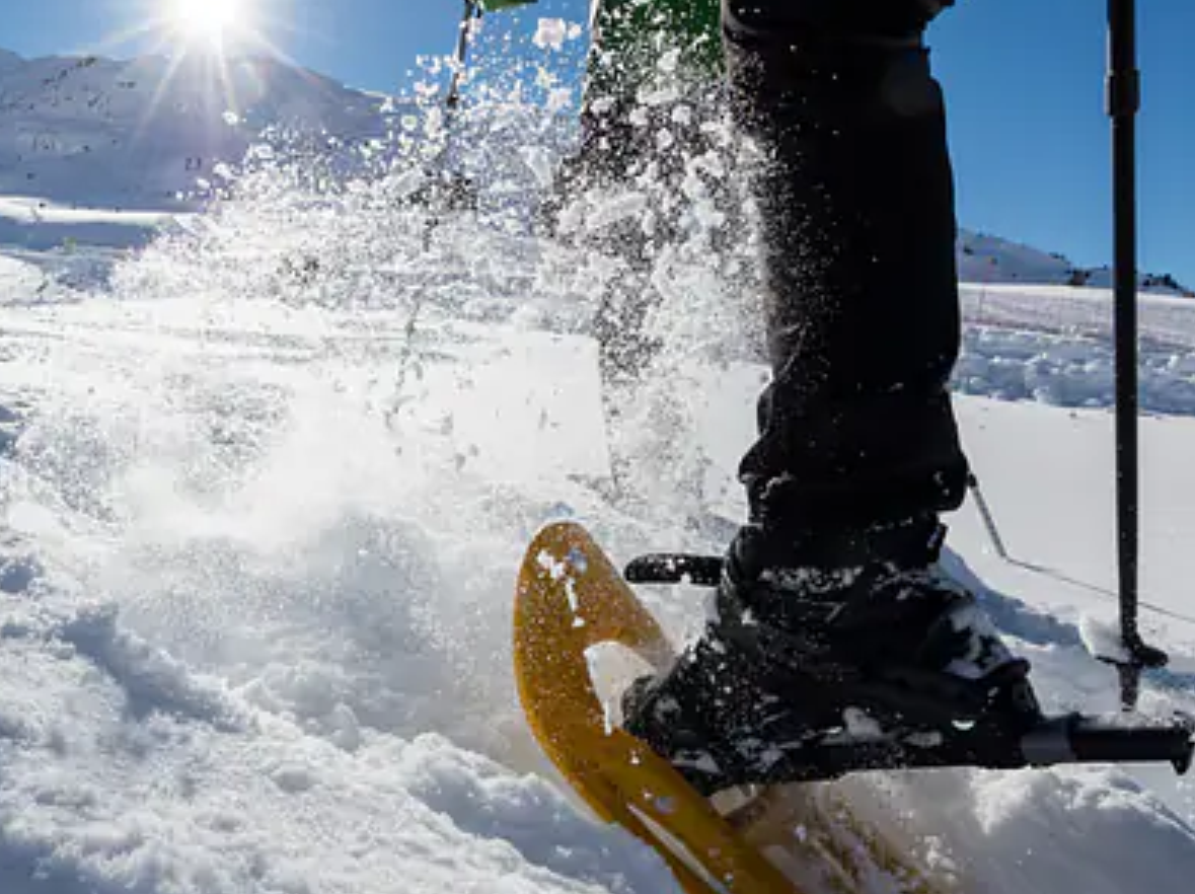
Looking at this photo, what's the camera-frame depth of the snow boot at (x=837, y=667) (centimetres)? roughly 111 centimetres
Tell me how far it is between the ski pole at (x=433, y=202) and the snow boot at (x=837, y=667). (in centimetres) roughly 236 centimetres
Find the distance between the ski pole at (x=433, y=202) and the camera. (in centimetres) roughly 329 centimetres
